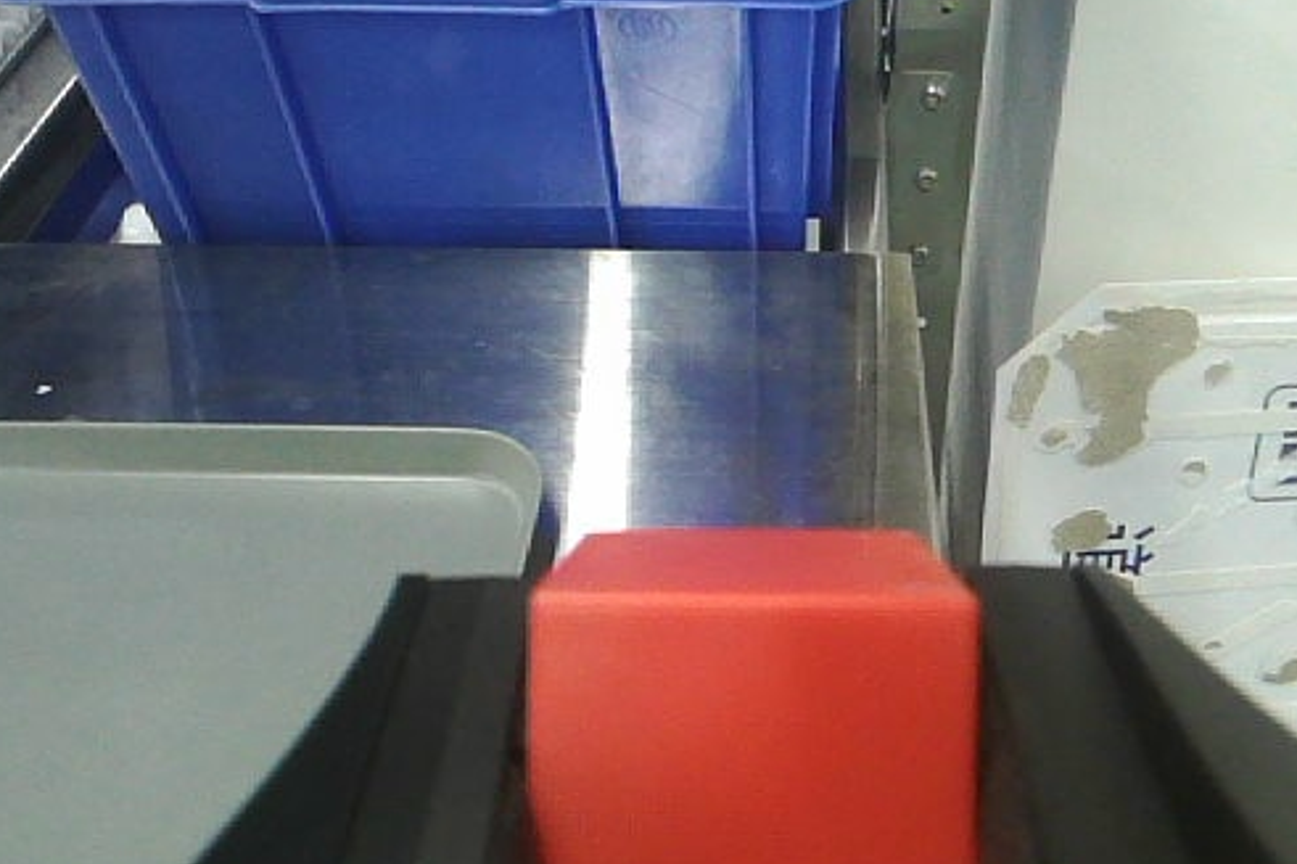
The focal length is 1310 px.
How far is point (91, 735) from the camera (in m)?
0.382
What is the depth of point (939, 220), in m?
0.740
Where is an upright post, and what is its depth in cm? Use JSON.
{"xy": [946, 59], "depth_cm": 67.9}
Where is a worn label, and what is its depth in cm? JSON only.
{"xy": [1250, 482], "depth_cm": 93.5}
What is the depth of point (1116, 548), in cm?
96.6
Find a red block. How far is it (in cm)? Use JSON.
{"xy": [754, 759], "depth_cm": 9.3}
